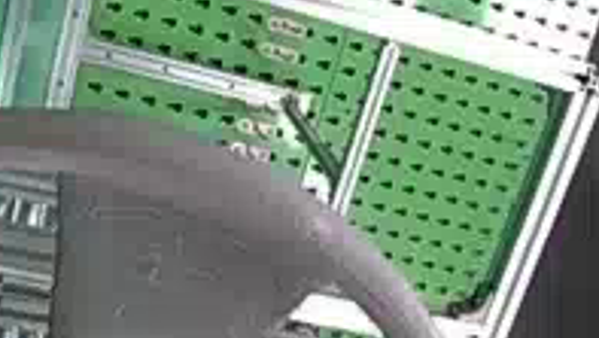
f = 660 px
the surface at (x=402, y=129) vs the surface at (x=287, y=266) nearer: The surface at (x=287, y=266).
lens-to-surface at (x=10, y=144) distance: 17 cm.
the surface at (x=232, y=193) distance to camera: 18 cm.
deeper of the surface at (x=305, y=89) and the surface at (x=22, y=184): The surface at (x=305, y=89).
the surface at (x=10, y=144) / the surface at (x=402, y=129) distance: 118 cm.
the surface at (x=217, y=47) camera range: 119 cm.
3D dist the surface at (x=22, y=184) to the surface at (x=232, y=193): 41 cm.
